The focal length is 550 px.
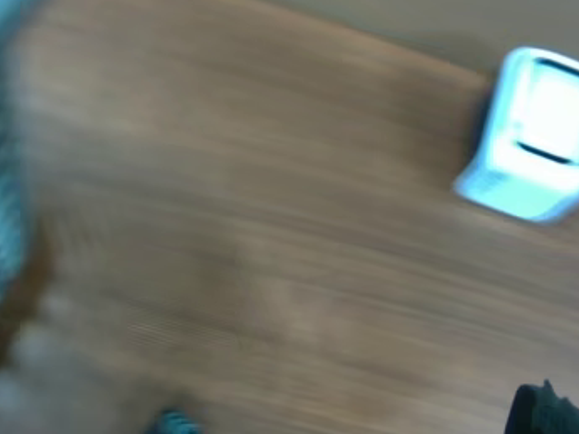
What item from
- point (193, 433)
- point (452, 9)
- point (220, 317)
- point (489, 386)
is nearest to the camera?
point (193, 433)

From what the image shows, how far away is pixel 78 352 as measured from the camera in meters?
0.37

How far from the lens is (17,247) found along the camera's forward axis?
12.33 inches

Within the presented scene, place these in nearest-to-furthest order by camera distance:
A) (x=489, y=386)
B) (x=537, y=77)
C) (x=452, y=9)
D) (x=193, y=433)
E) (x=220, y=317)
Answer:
1. (x=193, y=433)
2. (x=220, y=317)
3. (x=489, y=386)
4. (x=537, y=77)
5. (x=452, y=9)

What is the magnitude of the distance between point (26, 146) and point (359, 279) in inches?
11.47

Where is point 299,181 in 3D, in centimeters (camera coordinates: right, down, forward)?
(0.8, -3.0, 47.5)

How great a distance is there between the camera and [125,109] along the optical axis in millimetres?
458

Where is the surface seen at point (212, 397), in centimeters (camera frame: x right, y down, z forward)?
(-5.5, 12.9, 38.3)

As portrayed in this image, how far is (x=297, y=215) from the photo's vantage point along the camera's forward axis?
461 mm

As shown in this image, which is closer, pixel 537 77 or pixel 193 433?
pixel 193 433

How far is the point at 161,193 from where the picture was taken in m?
0.43

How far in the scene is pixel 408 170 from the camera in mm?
511

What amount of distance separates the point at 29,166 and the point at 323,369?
0.28m

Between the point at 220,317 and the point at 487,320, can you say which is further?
the point at 487,320

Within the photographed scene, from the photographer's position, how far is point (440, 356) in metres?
0.45

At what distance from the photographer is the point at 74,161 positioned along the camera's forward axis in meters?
0.43

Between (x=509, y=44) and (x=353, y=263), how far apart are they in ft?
0.93

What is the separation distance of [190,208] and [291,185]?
9.1cm

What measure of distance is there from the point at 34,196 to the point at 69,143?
55 mm

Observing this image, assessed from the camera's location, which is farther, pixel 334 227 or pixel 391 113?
pixel 391 113

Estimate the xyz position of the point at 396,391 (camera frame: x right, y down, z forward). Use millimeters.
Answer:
(81, 133, 423)

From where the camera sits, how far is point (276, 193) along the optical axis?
464mm

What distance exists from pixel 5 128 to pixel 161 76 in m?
0.28
